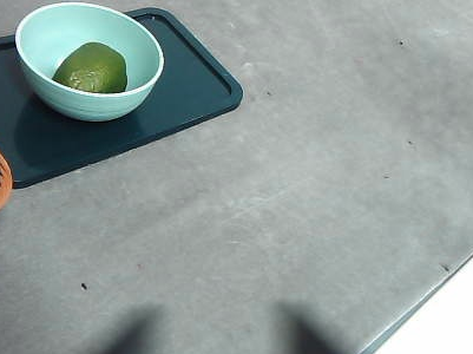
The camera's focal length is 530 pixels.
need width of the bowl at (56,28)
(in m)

about 0.121 m

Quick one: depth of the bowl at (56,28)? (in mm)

about 491 mm

